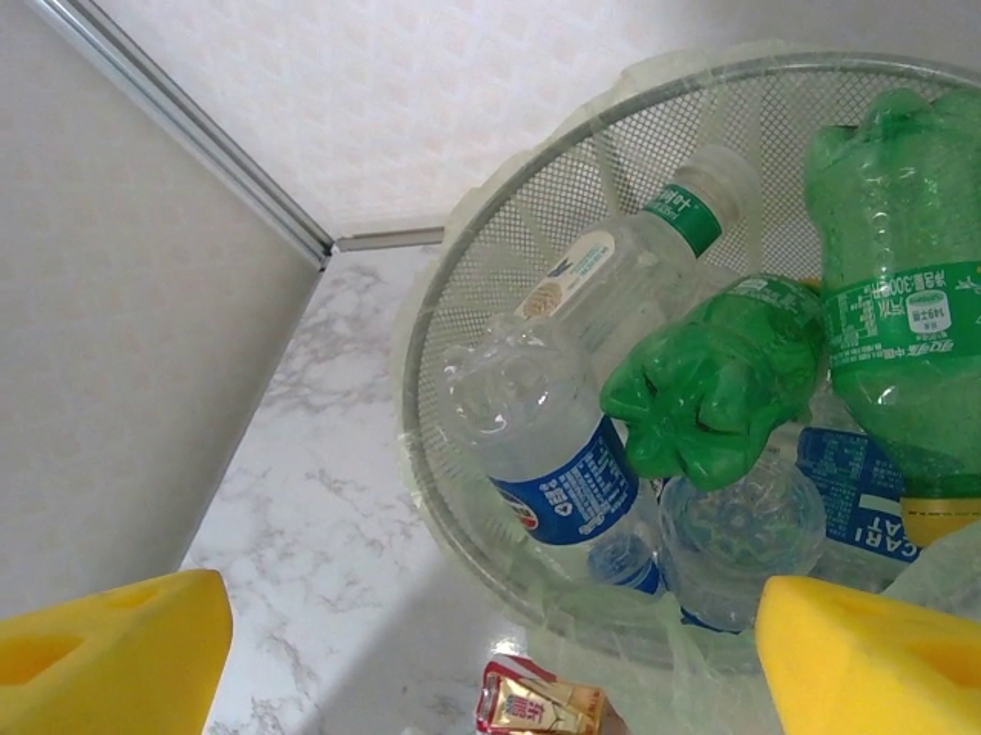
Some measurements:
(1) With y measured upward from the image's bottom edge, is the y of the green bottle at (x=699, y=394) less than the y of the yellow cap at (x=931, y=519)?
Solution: no
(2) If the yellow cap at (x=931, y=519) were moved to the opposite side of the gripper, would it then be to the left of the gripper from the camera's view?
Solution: yes
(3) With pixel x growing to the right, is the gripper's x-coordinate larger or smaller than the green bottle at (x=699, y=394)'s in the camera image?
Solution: smaller
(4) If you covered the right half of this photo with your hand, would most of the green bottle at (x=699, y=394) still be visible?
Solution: no
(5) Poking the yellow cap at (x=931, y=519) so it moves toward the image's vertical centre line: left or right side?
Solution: right
